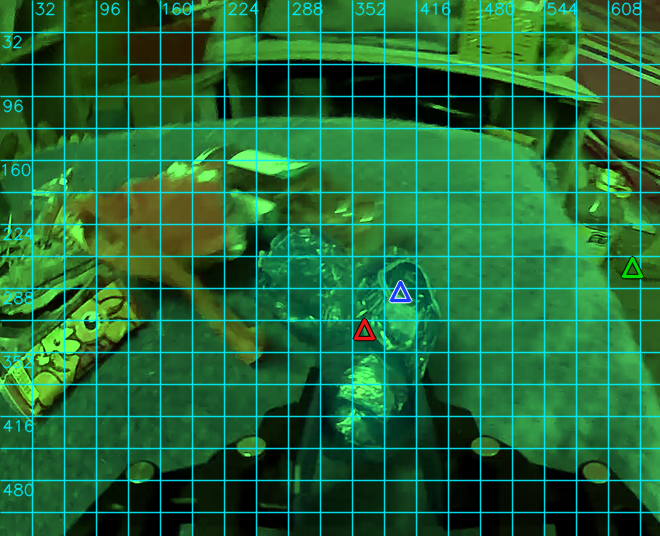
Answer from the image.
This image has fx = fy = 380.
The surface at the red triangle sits 11.5 centimeters from the camera.
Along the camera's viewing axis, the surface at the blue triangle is 12.2 centimeters out.
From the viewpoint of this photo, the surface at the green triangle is 95.0 centimeters away.
